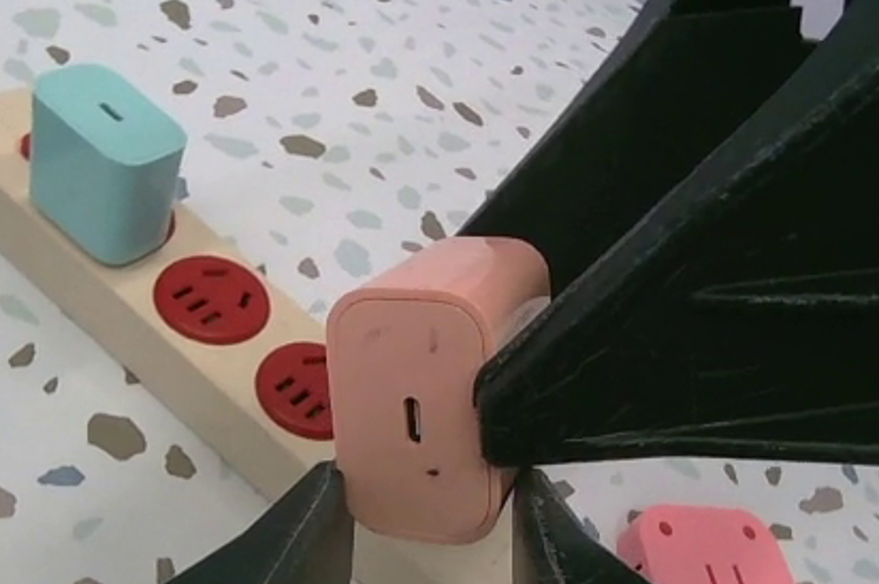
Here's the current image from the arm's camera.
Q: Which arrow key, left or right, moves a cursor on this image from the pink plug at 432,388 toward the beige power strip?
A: left
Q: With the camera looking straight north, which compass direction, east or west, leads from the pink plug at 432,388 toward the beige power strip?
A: west
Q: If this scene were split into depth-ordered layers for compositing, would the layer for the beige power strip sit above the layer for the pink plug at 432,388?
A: no
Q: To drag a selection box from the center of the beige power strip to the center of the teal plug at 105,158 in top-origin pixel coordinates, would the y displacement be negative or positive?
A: negative
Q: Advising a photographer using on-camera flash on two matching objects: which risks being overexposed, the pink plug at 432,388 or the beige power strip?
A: the pink plug
